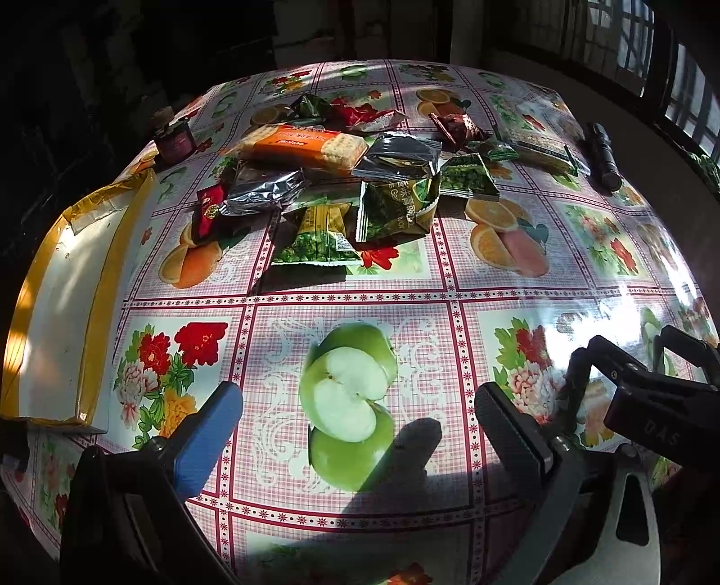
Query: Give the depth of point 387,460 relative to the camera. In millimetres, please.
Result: 115 mm
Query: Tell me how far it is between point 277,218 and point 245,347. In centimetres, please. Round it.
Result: 11 cm
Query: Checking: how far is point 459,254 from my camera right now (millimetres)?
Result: 180 mm
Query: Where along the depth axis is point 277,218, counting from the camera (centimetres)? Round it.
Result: 21 cm
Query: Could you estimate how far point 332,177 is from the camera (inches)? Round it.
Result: 9 in
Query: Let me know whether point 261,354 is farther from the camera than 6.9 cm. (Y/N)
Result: Y
